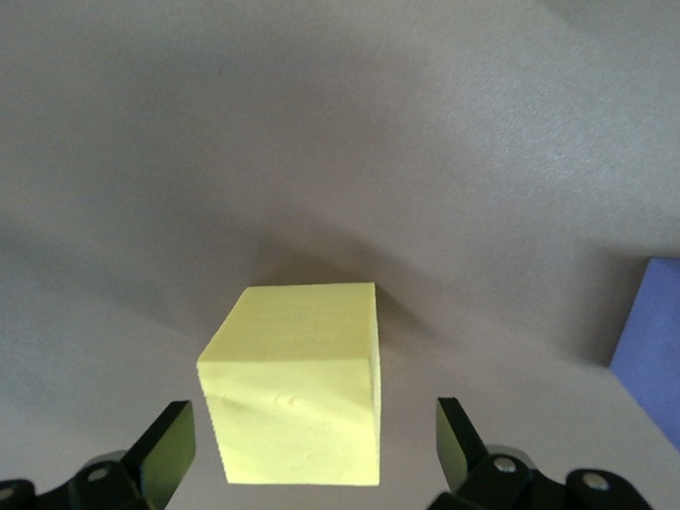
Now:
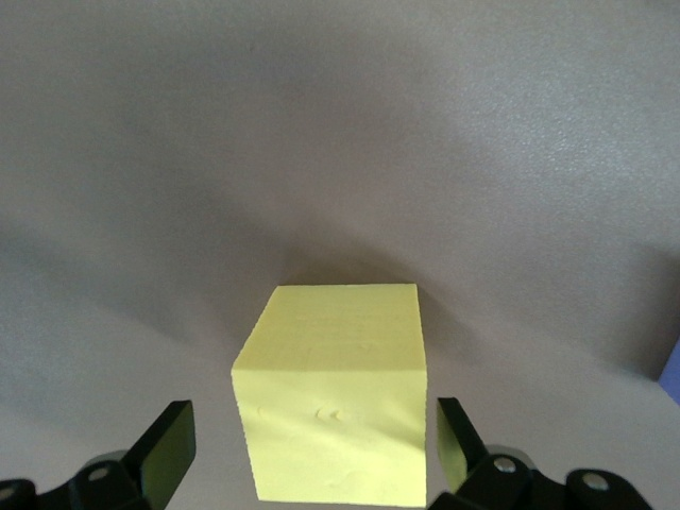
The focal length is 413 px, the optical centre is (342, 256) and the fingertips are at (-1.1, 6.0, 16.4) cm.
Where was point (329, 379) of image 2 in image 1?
[284, 368]
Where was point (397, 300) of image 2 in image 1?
[354, 298]
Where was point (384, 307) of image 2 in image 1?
[342, 303]
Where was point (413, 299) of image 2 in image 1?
[370, 297]
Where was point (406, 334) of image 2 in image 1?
[357, 328]
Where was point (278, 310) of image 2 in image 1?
[245, 309]
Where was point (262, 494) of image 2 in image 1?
[231, 477]
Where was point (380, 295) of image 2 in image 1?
[341, 293]
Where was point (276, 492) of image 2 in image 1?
[244, 475]
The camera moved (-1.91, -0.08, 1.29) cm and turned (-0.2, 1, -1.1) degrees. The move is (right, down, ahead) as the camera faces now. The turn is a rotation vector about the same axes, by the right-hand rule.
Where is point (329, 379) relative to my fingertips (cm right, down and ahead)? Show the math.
In image 1: (284, 368)
Lens distortion: small
Without the rotation = (284, 368) rotated by (0.2, -1, 1.1) degrees = (275, 366)
Disparity in x = 275 - 329 = -54 px
Pixels from centre = 275 - 342 = -67 px
Depth = (focal length * move right - pixels from centre * move ahead) / disparity = (413 * (-1.91) - (-67) * 1.29) / (-54) = (-788.83 - (-86.43)) / (-54) = -702.4 / (-54) = 13.0 cm
Right of the camera = (x - centre x) * depth / focal length = (329 - 342) * 13.0 / 413 = -0.4 cm
Down from the camera = (y - centre y) * depth / focal length = (379 - 256) * 13.0 / 413 = 3.9 cm
From the fingertips = (right, down, depth) - fingertips = (-0.4, 3.9, 13.0) - (-1.1, 6.0, 16.4) = (0.7, -2.1, -3.4) cm
Between the fingers? no
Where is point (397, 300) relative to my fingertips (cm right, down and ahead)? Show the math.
In image 1: (354, 298)
Lens distortion: small
Without the rotation = (354, 298) rotated by (0.2, -1, 1.1) degrees = (346, 297)
Disparity in x = 346 - 397 = -51 px
Pixels from centre = 346 - 342 = 4 px
Depth = (focal length * move right - pixels from centre * move ahead) / disparity = (413 * (-1.91) - 4 * 1.29) / (-51) = (-788.83 - 5.16) / (-51) = -793.99 / (-51) = 15.6 cm
Right of the camera = (x - centre x) * depth / focal length = (397 - 342) * 15.6 / 413 = 2.1 cm
Down from the camera = (y - centre y) * depth / focal length = (300 - 256) * 15.6 / 413 = 1.7 cm
From the fingertips = (right, down, depth) - fingertips = (2.1, 1.7, 15.6) - (-1.1, 6.0, 16.4) = (3.2, -4.3, -0.8) cm
Between the fingers? no
